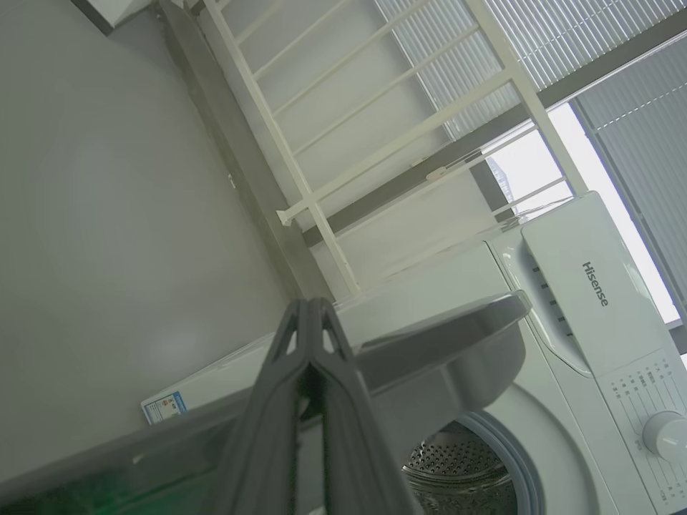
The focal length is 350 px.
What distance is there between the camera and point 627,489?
0.411 metres

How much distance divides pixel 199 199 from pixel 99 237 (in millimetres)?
414

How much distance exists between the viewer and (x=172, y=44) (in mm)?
1239

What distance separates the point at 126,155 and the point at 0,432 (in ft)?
2.255

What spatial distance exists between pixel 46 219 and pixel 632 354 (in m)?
0.936

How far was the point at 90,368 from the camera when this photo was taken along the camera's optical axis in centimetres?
60.0

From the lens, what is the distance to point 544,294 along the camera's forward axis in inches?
16.53

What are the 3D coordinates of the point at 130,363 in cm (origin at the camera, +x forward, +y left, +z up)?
(68.2, 44.9, -22.5)

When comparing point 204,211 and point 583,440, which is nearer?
point 583,440

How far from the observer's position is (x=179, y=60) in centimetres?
124.6

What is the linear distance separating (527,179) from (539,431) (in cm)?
96.5

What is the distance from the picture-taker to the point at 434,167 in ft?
4.087

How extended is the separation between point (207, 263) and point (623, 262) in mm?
952

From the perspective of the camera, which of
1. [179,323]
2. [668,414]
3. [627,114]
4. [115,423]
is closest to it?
[668,414]

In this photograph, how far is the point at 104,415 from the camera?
59.2cm

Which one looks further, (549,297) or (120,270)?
(120,270)

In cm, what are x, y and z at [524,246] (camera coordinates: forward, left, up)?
(41.1, -20.4, 1.2)

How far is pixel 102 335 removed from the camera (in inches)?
25.40

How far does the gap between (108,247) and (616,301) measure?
888 mm

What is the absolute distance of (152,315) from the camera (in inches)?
30.51

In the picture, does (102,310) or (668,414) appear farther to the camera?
(102,310)

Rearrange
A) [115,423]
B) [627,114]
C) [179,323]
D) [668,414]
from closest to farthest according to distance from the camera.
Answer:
1. [668,414]
2. [115,423]
3. [179,323]
4. [627,114]

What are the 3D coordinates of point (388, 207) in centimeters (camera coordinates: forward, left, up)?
(129.5, -16.2, 18.4)
